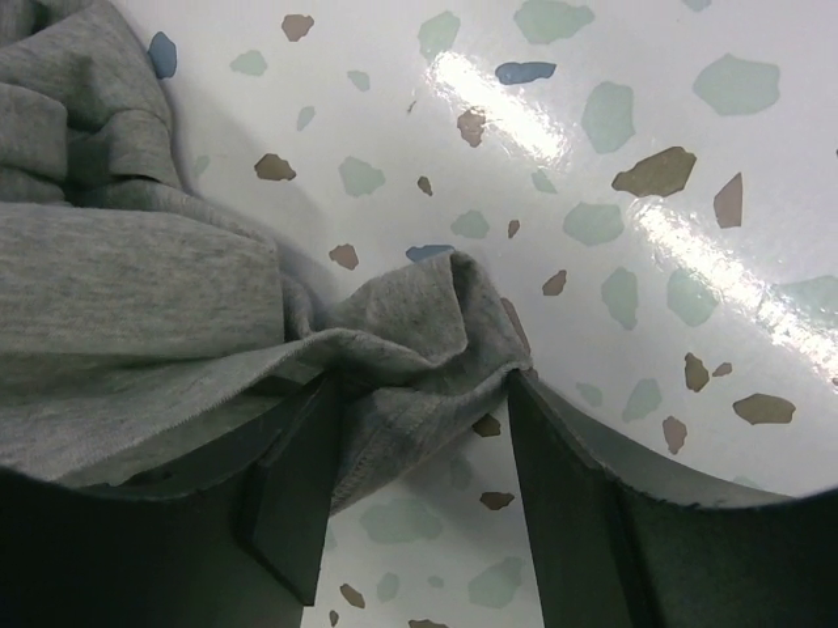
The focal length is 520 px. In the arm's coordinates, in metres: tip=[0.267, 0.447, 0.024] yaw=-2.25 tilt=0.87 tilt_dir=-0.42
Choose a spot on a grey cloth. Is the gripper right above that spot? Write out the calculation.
Grey cloth: pixel (149, 304)
Where the gripper would land: (424, 384)
Gap right in the picture ≈ -0.060 m
Gap up in the picture ≈ 0.023 m
Picture right, in the arm's axes = (cos(yaw), sin(yaw)) = (cos(-2.25), sin(-2.25)) = (-0.628, -0.778)
Picture up, in the arm's axes = (-sin(yaw), cos(yaw)) = (0.778, -0.628)
Move = gap right × picture right + gap up × picture up = -0.060 × (-0.628, -0.778) + 0.023 × (0.778, -0.628) = (0.056, 0.032) m
New position = tip + move = (0.267, 0.447) + (0.056, 0.032) = (0.323, 0.479) m
Length of the move = √(0.056² + 0.032²) = 0.064 m
Lined up (within 0.02 m)? 0.064 ≥ 0.02, so no
